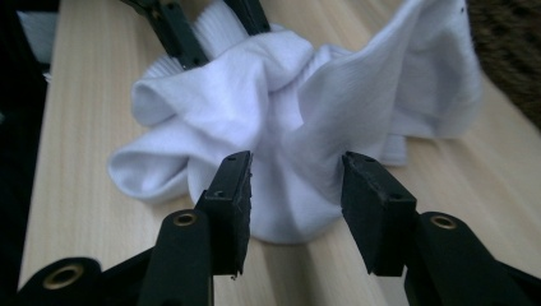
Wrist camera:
the surface at [155, 27] z-depth	134 millimeters
the surface at [341, 26] range from camera	195 millimeters
the surface at [110, 15] z distance from camera	205 millimeters
the surface at [28, 258] depth value	123 millimeters
estimated depth of the surface at [292, 54]	125 millimeters
